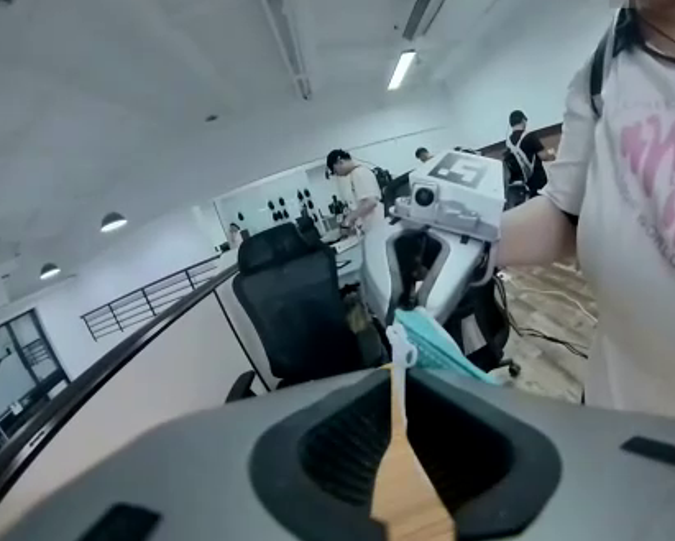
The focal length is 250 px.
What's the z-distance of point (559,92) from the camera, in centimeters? It's 170.1 cm away.
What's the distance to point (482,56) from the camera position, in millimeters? That's 2593 mm.
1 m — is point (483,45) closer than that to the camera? No.
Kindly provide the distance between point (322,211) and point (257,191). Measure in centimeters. It comes to 132.3 cm.
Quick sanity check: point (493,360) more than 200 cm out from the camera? No.
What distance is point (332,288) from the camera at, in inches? Approximately 45.4 in.
